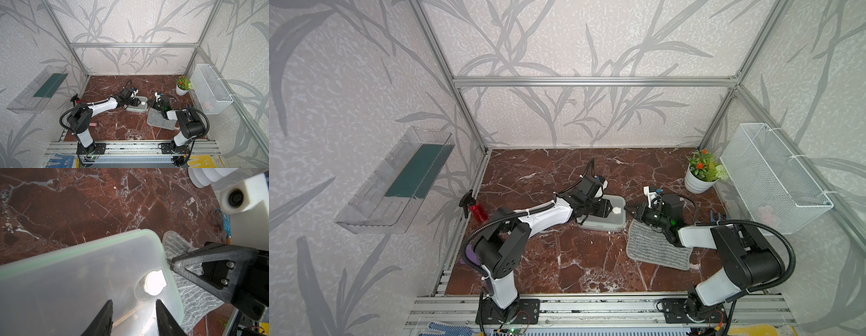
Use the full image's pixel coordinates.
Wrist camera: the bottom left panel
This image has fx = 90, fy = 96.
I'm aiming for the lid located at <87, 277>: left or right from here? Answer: Left
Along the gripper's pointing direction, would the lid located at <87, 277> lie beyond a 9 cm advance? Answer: No
